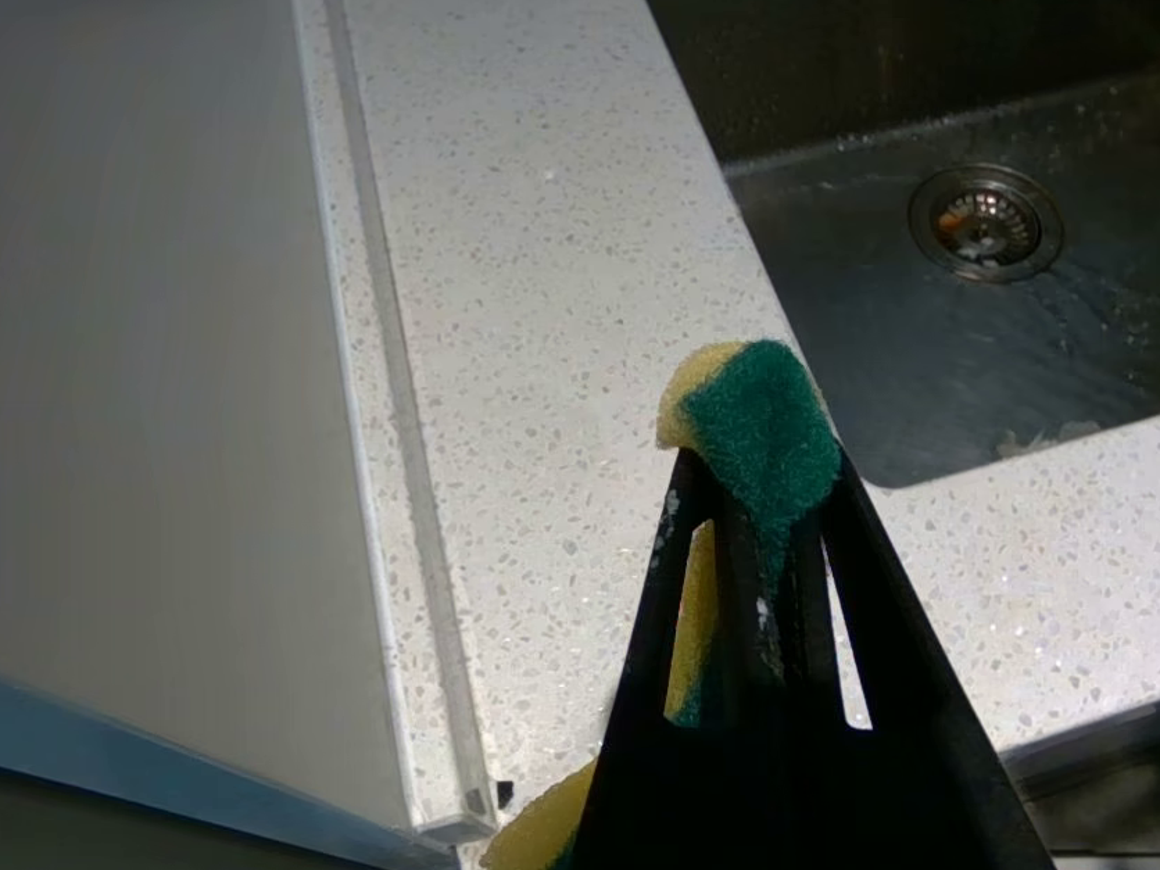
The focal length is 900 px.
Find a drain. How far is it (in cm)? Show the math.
Pixel: (984, 217)
Edges: (909, 224), (1060, 224)
Size in the image = 1060 - 909 = 151 px
Physical size ≈ 12.0 cm
Distance = focal length * physical size / size in the image = 900 * 12.0 / 151 = 71.5 cm
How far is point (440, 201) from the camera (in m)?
0.414
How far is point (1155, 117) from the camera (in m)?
0.753
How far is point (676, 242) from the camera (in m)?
0.407
